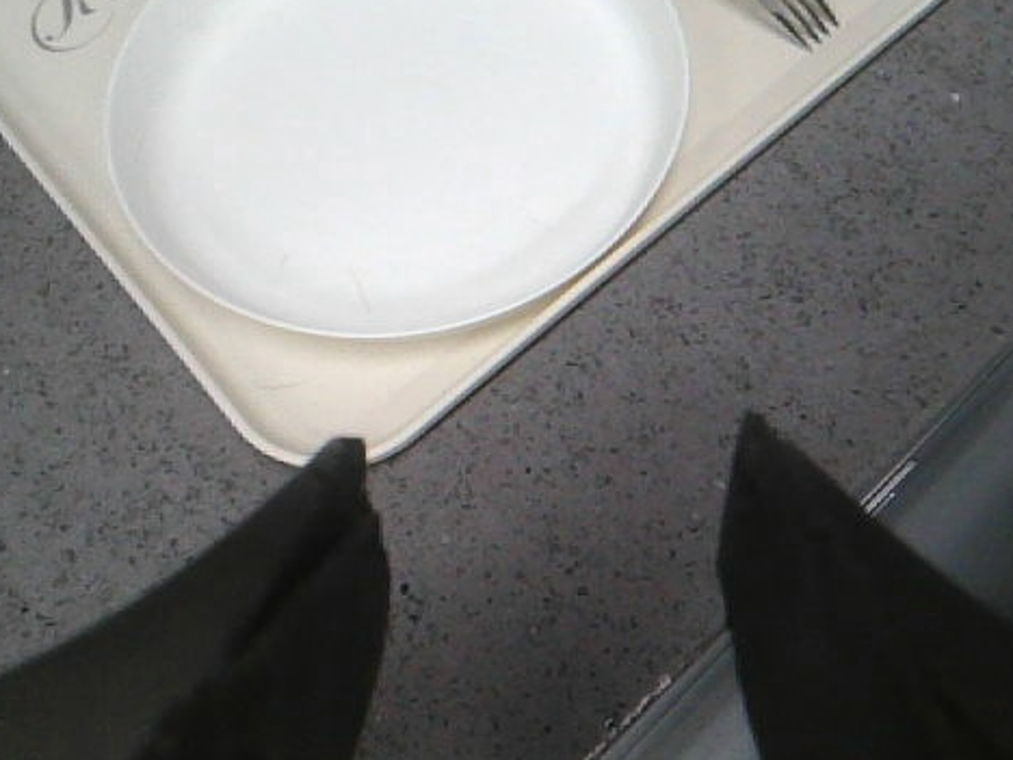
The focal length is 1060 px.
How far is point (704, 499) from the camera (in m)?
0.289
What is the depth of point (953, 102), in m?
0.348
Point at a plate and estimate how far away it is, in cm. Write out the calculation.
Position in the image: (399, 102)
Opposite edges: (107, 105), (687, 105)
Apparent size = 687 - 107 = 580 px
Real size ≈ 18.4 cm
Distance from the camera = focal length * real size / apparent size = 1060 * 18.4 / 580 = 33.6 cm
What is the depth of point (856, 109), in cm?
34.9
